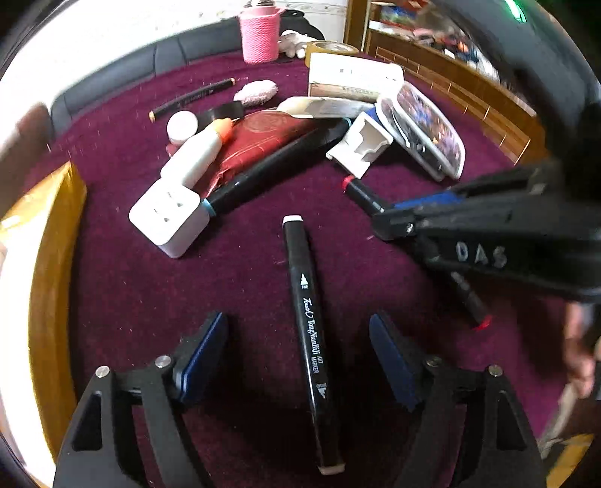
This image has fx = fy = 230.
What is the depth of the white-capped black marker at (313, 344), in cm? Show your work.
Real span ~ 1.2 cm
Edge pixels: (300, 346), (325, 343)
Span in the image = sqrt((325 - 300)**2 + (346 - 343)**2) = 25 px
Depth = focal length * real span / span in the image = 230 * 1.2 / 25 = 11.0 cm
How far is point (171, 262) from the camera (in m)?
0.128
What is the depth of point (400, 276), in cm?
13.0
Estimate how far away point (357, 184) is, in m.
0.155
